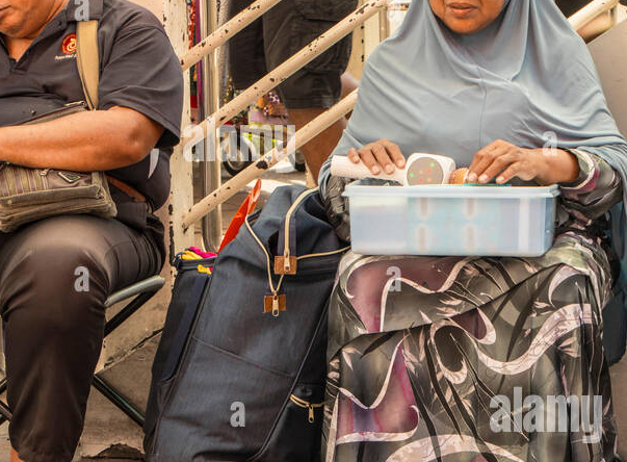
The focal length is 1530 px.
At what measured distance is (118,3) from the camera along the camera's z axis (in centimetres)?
351

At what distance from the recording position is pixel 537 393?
9.92 ft

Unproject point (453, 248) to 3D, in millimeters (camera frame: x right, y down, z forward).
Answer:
(270, 33, 2964)

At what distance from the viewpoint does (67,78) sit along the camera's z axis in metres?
3.44

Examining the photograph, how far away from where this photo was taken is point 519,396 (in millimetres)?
3038

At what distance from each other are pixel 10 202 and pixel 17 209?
0.02 metres

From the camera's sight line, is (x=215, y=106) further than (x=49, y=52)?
Yes

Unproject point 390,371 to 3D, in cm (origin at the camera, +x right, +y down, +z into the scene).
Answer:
(16, 29, 311)

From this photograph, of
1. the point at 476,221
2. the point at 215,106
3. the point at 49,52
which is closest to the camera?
the point at 476,221

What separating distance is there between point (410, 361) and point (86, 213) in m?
0.80

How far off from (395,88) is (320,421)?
0.77 metres

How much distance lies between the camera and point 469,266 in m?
3.09

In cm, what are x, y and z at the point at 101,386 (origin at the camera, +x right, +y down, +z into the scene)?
(-49, 36, 351)

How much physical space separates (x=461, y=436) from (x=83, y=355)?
0.80m

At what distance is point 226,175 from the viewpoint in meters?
7.85

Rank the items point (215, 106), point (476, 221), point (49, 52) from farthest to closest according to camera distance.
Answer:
point (215, 106) > point (49, 52) > point (476, 221)

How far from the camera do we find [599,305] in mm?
3095

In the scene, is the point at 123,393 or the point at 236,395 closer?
the point at 236,395

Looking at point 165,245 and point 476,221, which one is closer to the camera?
point 476,221

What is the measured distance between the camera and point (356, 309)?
314cm

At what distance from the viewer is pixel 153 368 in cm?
350

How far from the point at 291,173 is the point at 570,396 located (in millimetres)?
4768

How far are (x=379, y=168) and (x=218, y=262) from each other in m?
0.49
